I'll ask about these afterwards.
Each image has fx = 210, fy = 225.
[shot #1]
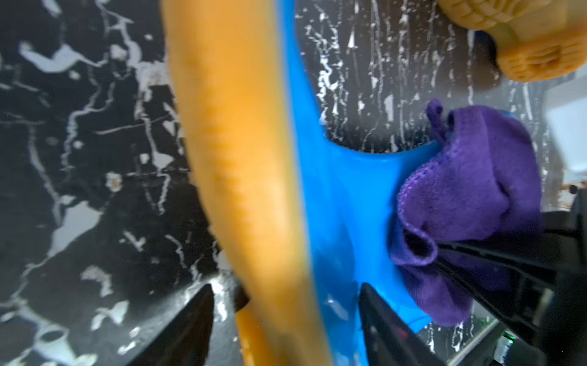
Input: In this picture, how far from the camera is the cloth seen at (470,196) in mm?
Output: 131 mm
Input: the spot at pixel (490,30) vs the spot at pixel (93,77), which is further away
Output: The spot at pixel (490,30)
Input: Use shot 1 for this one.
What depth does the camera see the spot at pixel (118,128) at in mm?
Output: 90 mm
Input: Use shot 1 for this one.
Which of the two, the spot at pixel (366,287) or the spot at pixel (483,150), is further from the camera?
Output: The spot at pixel (483,150)
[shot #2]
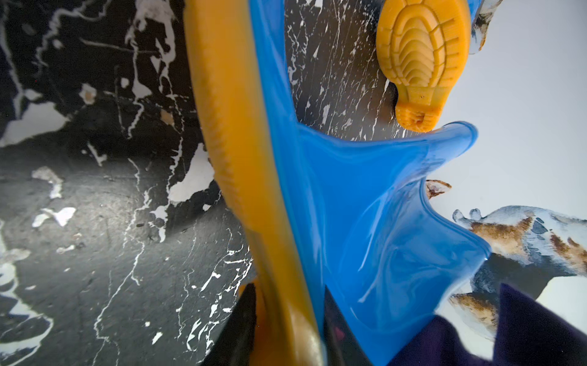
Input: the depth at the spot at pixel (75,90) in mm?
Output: 91 mm
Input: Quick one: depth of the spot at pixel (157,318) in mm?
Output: 161 mm
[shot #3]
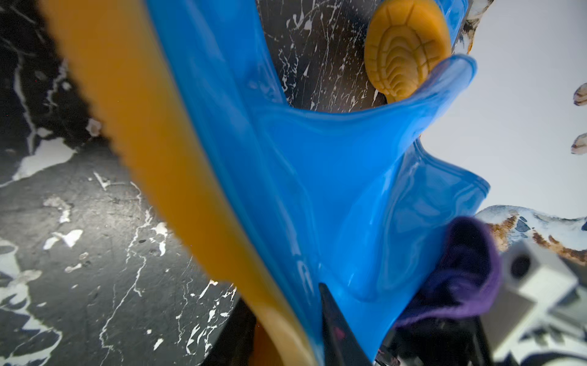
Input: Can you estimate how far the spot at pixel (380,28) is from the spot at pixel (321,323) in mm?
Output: 246 mm
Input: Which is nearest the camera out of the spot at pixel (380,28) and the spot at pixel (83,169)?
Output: The spot at pixel (83,169)
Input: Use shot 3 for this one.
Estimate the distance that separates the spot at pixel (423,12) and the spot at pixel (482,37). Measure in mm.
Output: 570 mm
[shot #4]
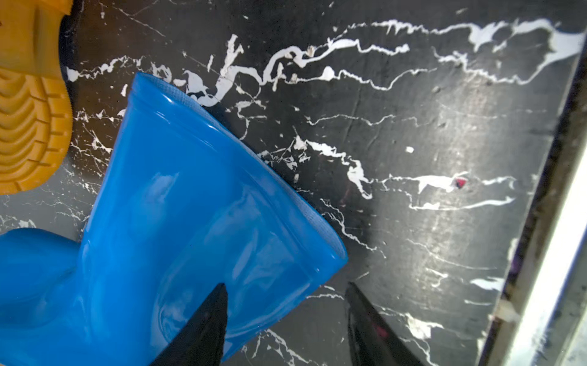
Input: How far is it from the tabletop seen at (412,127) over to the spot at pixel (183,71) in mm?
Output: 157 mm
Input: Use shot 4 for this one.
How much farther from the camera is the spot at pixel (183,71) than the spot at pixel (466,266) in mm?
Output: 42 mm
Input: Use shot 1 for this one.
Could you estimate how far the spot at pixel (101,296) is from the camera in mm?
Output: 93 mm
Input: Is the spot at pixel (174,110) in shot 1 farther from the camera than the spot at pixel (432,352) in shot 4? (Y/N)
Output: N
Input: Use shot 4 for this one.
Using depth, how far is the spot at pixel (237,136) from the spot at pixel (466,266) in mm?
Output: 153 mm
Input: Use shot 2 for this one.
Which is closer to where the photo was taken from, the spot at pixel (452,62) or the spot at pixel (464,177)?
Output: The spot at pixel (452,62)
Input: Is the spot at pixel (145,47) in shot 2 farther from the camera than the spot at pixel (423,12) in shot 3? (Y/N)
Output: N
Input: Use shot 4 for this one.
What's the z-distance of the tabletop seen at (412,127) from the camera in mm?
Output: 107 mm
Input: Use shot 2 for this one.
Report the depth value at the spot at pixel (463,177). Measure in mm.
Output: 563 mm
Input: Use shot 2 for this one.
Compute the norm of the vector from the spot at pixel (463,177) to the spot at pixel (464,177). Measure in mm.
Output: 5 mm
